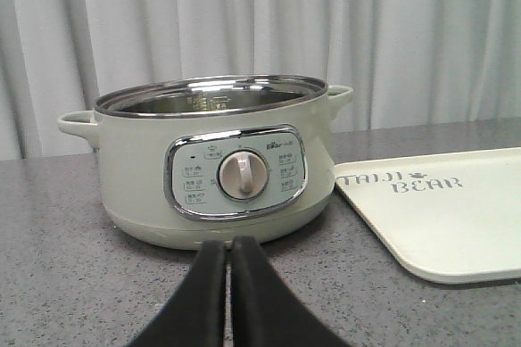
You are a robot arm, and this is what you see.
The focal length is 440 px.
- Give me the range from the camera to the tray. Measure in centimeters. Answer in JSON.
- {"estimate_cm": 44.2}
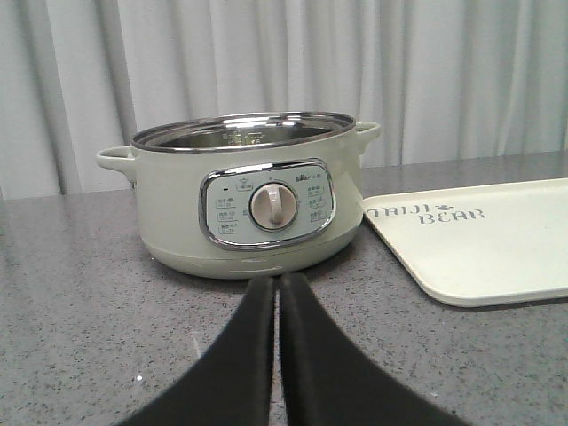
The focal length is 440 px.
- Give me the range from the camera to the tray. Measure in centimeters. Answer in JSON.
- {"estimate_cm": 45.2}
